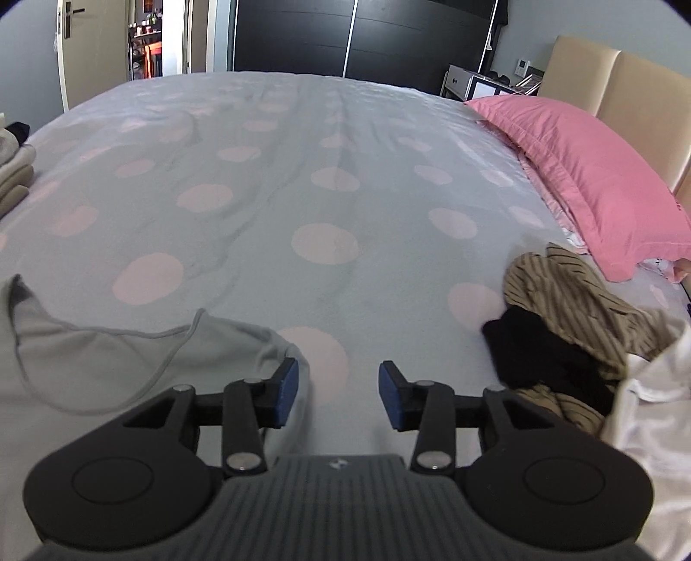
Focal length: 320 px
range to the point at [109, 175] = 398 millimeters.
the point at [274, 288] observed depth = 291 millimeters.
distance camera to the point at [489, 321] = 284 millimeters.
